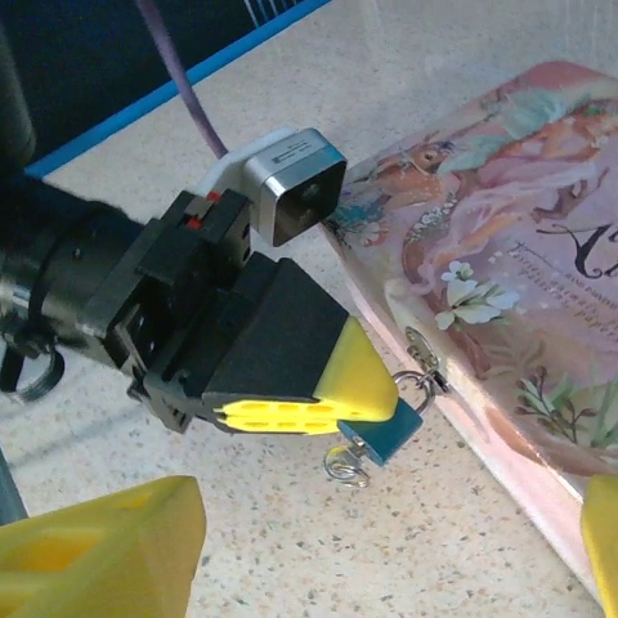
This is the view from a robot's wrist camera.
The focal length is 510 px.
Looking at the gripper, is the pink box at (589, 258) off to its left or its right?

That's right.

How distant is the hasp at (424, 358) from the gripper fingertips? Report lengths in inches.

4.9 in away.

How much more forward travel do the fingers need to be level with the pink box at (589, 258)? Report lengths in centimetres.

Around 12.2 cm forward.

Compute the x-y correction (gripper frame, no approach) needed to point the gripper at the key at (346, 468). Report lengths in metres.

Go 0.021 m to the left and 0.114 m down.

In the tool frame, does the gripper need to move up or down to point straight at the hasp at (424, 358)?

The gripper should go down.

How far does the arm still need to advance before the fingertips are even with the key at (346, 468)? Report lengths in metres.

0.130 m in the pointing direction.

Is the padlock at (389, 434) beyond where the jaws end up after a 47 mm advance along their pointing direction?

yes

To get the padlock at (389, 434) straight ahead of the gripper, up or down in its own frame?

It's down in the gripper's frame.

